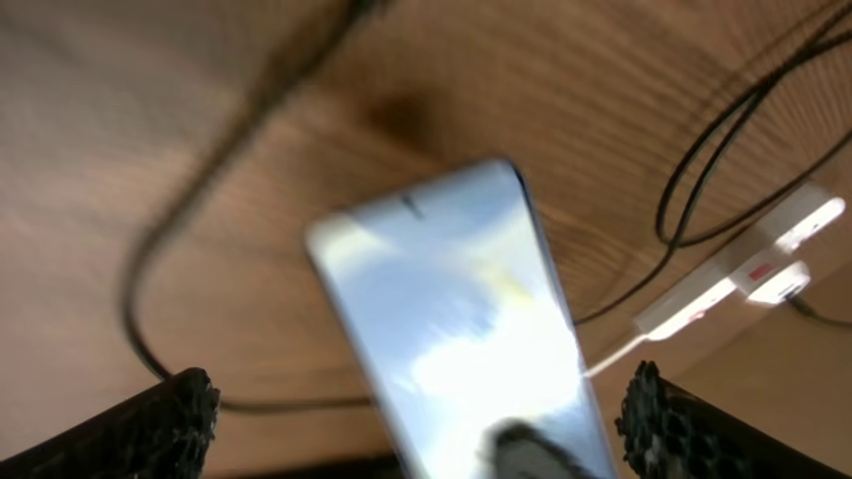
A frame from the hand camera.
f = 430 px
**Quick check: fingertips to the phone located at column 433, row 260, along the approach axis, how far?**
2.2 inches.

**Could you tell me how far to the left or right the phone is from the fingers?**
0.1 inches to the right.

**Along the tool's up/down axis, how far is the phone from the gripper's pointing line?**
0.1 inches up.

